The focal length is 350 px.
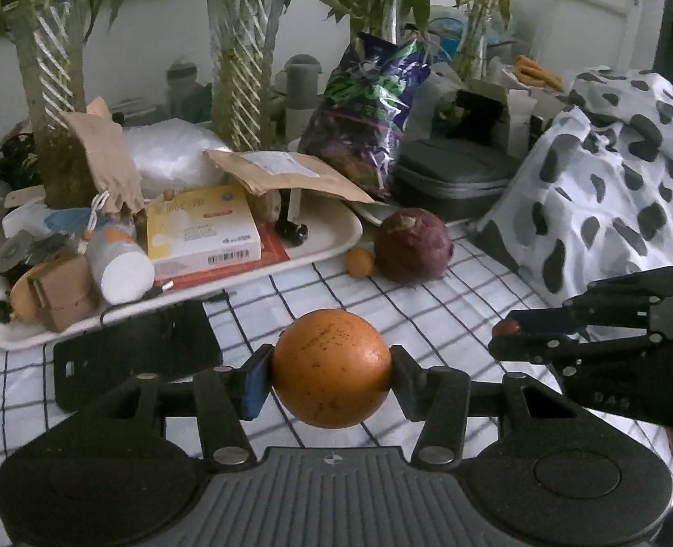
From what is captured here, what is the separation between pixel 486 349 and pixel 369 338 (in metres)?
0.216

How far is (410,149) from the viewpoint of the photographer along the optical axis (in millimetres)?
437

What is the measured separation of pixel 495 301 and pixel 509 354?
16.3 centimetres

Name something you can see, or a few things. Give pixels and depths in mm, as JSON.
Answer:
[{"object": "spotted cloth", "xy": [615, 172], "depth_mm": 383}, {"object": "big dark purple-red fruit", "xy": [413, 245], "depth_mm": 314}, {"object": "small orange fruit", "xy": [360, 263], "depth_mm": 342}, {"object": "white tray", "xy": [331, 237], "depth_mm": 387}]

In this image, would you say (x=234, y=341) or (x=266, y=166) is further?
(x=266, y=166)

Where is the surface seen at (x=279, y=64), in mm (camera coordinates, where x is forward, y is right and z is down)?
(796, -150, -557)

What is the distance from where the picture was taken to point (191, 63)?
61.8cm

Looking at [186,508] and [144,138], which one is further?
[144,138]

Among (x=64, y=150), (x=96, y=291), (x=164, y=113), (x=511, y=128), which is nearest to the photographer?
(x=96, y=291)

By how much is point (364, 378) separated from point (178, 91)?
745mm

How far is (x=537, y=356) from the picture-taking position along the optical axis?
0.175m

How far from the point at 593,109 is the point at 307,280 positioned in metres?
0.622

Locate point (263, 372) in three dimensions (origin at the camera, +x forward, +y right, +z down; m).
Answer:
(0.123, -0.027, 0.037)

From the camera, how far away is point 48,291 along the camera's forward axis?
0.679ft

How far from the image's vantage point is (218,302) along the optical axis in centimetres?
30.2

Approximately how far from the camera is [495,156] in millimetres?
459

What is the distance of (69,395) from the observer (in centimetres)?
19.4

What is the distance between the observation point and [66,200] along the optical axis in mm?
325
